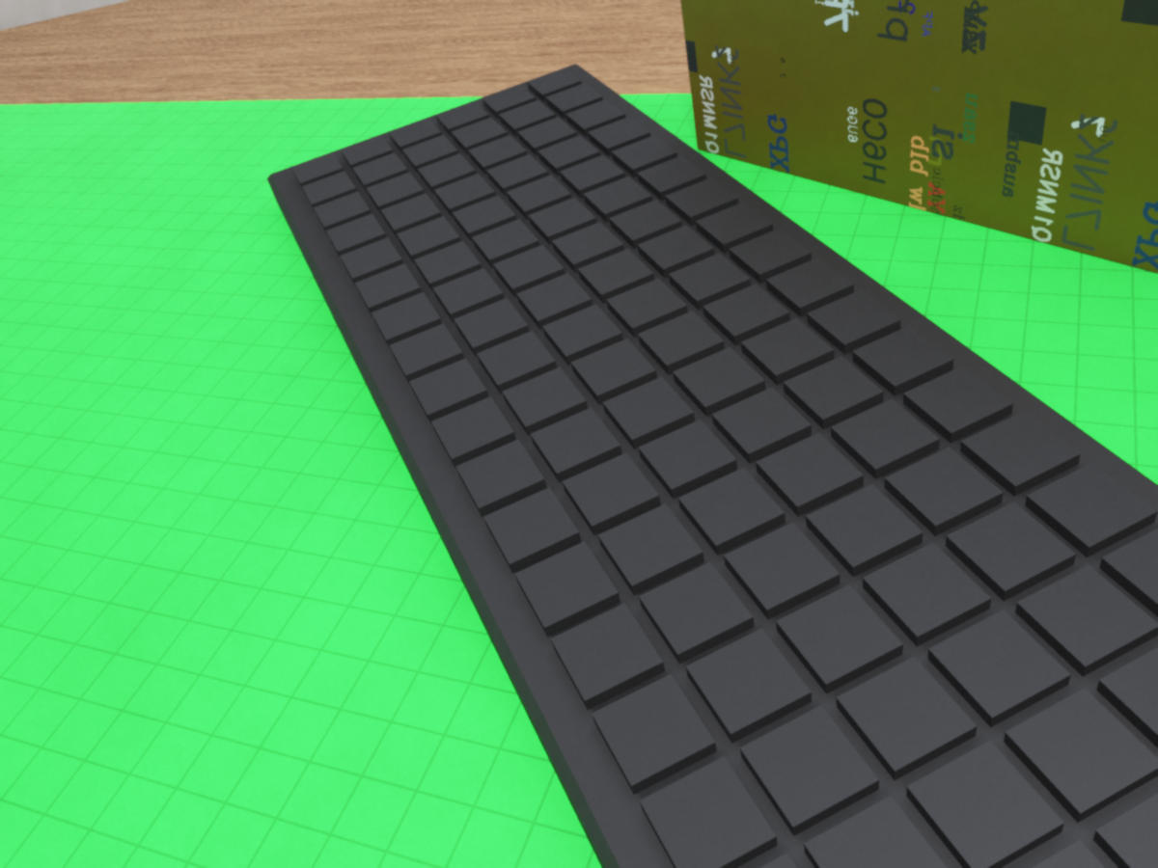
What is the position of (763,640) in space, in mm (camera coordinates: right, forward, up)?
(34, 187, -38)

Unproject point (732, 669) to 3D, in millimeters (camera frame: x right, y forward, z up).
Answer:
(27, 184, -42)

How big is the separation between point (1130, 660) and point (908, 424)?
0.216ft

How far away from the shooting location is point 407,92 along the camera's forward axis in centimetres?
221.9

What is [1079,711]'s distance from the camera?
16.6 cm

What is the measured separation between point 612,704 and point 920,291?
0.159 metres

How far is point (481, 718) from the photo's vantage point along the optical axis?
206mm

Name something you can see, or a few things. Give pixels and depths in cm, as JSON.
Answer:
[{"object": "keyboard", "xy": [741, 505], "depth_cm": 21.3}]

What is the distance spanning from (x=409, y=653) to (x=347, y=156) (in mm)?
218

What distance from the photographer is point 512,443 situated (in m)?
0.240

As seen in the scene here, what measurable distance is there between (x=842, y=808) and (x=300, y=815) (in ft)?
0.334

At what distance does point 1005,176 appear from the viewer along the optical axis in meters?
0.284

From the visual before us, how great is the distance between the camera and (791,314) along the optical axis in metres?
0.262

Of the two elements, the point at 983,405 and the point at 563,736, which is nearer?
the point at 563,736

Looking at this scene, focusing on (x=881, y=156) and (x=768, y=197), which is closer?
(x=881, y=156)

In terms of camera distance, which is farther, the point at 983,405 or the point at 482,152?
the point at 482,152

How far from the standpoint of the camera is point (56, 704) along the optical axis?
0.751 feet

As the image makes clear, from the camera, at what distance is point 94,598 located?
0.826 ft
